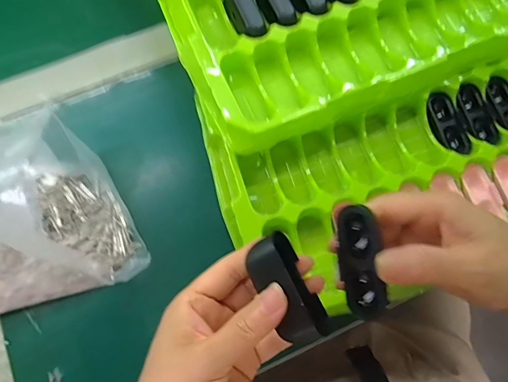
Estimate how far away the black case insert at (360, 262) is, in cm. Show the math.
Edges: (356, 204), (367, 320)
Real span ≈ 6.7 cm
Apparent span = √((367 − 356)² + (320 − 204)²) = 117 px
Focal length ≈ 380 px
Depth = focal length × real span ÷ apparent span = 380 × 6.7 ÷ 117 = 21.8 cm
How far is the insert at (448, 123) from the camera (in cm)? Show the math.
Edges: (434, 92), (463, 154)
Real span ≈ 6.5 cm
Apparent span = √((463 − 434)² + (154 − 92)²) = 68 px
Depth = focal length × real span ÷ apparent span = 380 × 6.5 ÷ 68 = 36.3 cm
